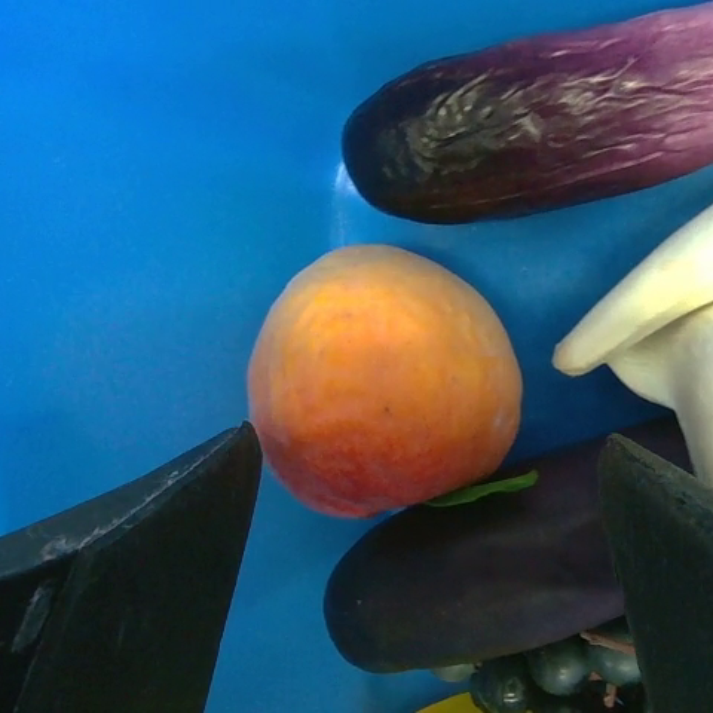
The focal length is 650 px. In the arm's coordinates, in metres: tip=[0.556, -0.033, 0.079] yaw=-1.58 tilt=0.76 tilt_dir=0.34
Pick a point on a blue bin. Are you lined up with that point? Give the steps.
Blue bin: pixel (85, 186)
Going straight down, the gripper lands at: (425, 443)
Error right in the image ~ -0.064 m
Error up in the image ~ 0.058 m
Image right, in the arm's axes = (cos(yaw), sin(yaw)) = (cos(-1.58), sin(-1.58)) = (-0.009, -1.000)
Image up, in the arm's axes = (-sin(yaw), cos(yaw)) = (1.000, -0.009)
Move = error right * image right + error up * image up = -0.064 * (-0.009, -1.000) + 0.058 * (1.000, -0.009) = (0.059, 0.063) m
Target = tip + move = (0.556, -0.033) + (0.059, 0.063) = (0.615, 0.030) m
Distance to move = sqrt(0.059**2 + 0.063**2) = 0.086 m
Lined up (within 0.02 m)? 0.086 >= 0.02, so no
